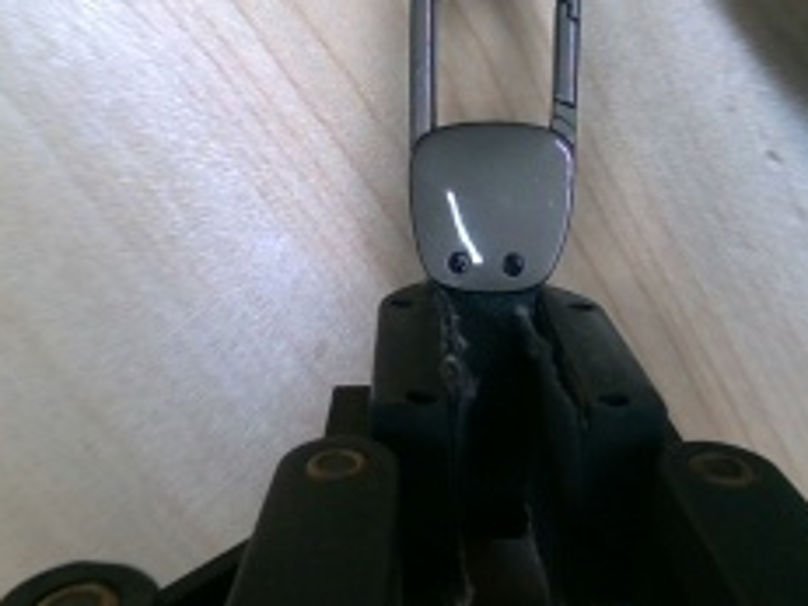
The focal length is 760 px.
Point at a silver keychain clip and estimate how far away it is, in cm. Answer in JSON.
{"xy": [491, 169], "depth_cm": 8.3}
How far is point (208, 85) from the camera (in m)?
0.108
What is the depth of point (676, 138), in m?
0.110
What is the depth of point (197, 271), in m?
0.116
